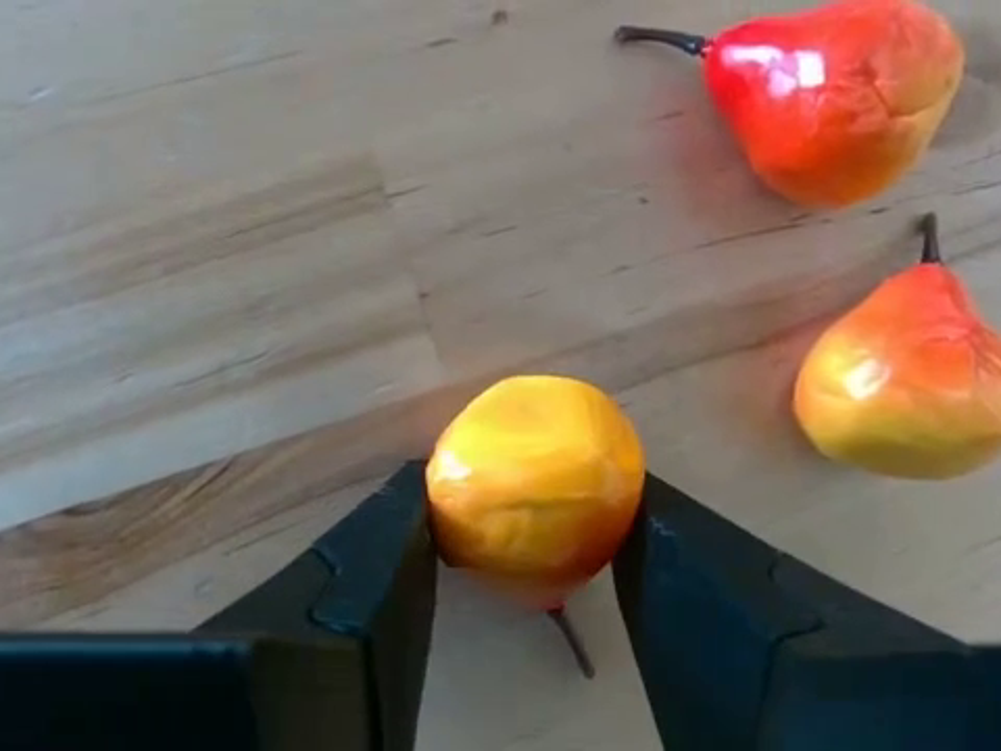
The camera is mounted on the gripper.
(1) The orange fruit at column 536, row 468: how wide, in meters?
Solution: approximately 0.027 m
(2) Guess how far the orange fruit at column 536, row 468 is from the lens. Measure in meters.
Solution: approximately 0.084 m
